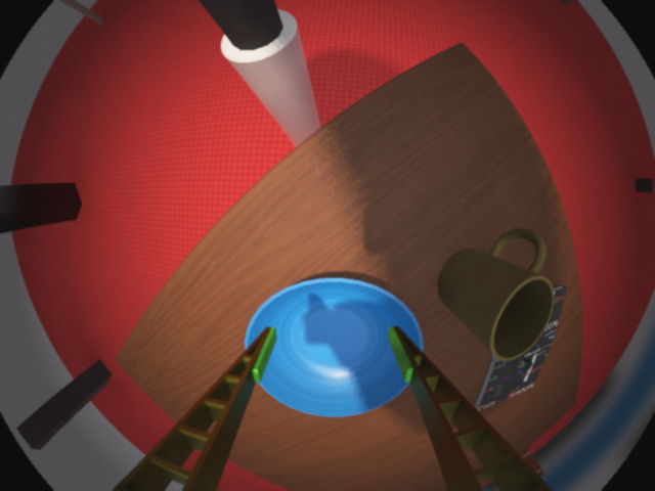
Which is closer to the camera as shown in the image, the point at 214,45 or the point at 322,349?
the point at 322,349

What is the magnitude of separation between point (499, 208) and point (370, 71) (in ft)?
2.90

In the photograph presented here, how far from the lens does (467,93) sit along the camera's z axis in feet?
0.61

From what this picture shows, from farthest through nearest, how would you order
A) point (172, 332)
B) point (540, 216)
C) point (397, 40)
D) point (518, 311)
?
point (397, 40) > point (172, 332) > point (540, 216) > point (518, 311)

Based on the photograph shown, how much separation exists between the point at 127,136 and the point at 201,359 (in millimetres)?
1352

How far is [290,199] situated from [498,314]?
0.667 ft

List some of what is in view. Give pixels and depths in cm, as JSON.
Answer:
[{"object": "book", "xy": [507, 372], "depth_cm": 23.5}, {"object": "mug", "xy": [491, 288], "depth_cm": 13.8}, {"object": "bowl", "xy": [333, 346], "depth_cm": 24.0}]

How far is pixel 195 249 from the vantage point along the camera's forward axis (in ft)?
0.76

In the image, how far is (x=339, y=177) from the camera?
0.694ft

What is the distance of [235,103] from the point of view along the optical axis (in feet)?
2.63

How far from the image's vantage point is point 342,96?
78.4cm

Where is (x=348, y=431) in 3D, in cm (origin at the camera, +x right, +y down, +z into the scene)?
(3.3, 29.2, 27.5)

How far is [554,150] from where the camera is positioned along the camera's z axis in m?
0.75

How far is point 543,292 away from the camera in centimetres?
12.7

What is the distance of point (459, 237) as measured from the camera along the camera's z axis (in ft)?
0.71

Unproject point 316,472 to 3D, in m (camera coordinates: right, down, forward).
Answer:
(-0.023, 0.476, 0.311)

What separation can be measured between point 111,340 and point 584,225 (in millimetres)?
3509

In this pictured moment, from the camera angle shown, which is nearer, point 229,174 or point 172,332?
point 172,332
